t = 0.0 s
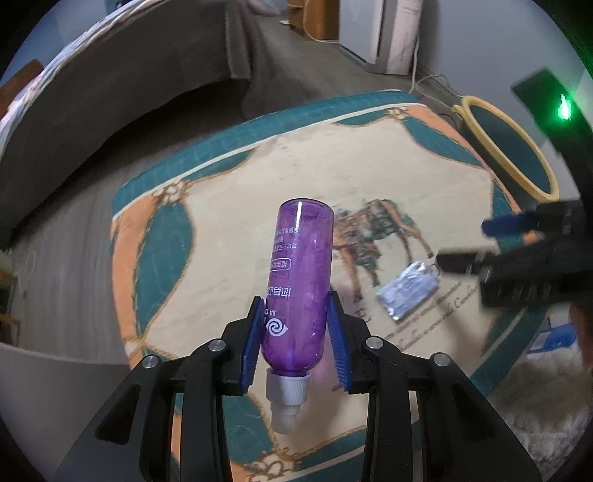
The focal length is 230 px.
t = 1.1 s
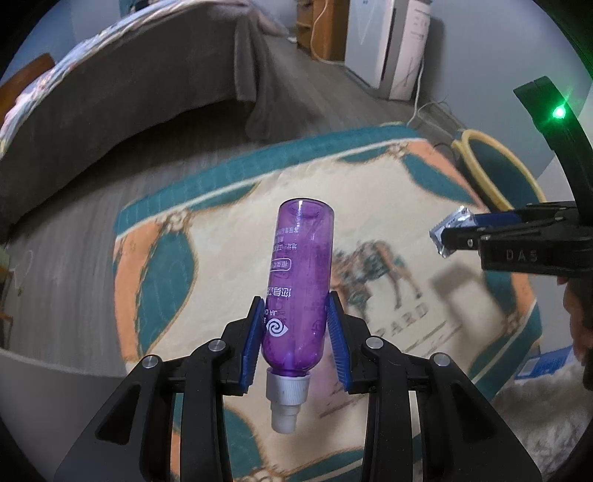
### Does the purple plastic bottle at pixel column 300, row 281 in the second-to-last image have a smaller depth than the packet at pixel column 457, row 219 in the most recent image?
Yes

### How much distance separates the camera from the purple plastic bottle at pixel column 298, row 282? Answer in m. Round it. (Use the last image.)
0.11 metres

